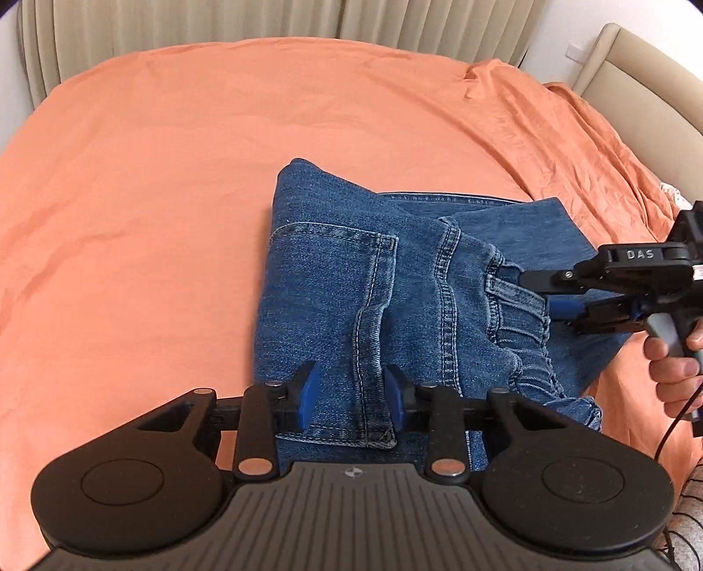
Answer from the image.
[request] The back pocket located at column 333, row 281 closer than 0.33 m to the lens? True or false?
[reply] true
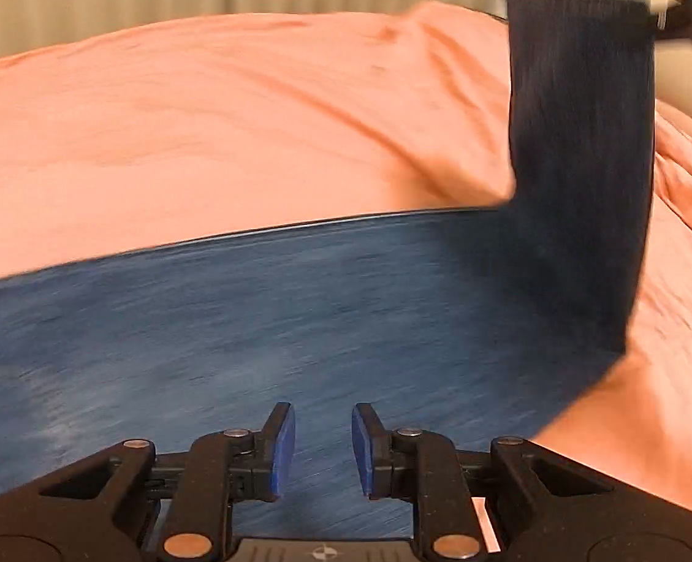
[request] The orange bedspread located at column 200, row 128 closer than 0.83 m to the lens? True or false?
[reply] true
